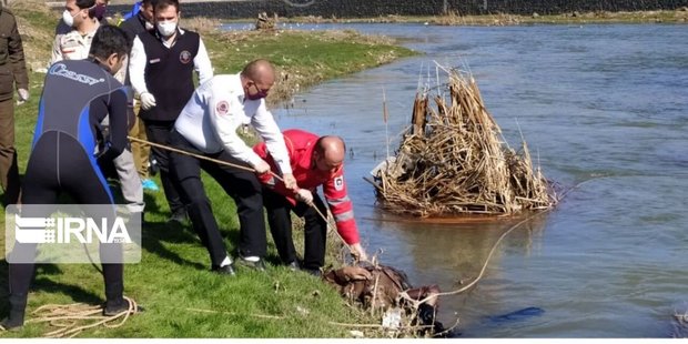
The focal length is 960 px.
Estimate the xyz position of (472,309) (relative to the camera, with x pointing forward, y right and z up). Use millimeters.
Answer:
(8445, 1128, -1206)

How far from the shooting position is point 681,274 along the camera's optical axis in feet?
31.4

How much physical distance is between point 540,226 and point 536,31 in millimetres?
44490

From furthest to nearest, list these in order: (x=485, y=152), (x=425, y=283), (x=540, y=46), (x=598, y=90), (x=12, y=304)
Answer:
(x=540, y=46), (x=598, y=90), (x=485, y=152), (x=425, y=283), (x=12, y=304)

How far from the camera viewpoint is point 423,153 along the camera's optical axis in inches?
496

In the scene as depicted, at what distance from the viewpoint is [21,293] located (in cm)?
612

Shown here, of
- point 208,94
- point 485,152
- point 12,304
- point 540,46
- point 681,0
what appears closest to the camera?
point 12,304

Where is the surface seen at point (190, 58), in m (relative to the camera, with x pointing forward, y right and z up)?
(8.49, -1.36, 1.01)

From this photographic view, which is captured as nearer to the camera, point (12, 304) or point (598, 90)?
point (12, 304)

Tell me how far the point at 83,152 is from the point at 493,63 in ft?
94.6

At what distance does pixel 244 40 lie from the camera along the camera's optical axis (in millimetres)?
38562

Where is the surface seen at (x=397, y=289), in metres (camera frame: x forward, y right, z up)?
(7.92, 0.44, -0.97)

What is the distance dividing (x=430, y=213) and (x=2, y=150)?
545 cm

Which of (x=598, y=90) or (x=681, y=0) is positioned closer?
(x=598, y=90)

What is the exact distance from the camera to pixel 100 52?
21.0 feet

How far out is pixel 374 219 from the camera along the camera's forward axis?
12156 mm

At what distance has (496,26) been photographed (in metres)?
63.3

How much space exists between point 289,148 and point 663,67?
25781mm

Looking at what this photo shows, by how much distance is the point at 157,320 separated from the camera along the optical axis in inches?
258

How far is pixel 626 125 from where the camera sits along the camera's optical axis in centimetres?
1975

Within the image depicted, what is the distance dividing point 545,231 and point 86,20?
5937mm

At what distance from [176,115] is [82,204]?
2333mm

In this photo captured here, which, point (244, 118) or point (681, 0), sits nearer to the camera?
point (244, 118)
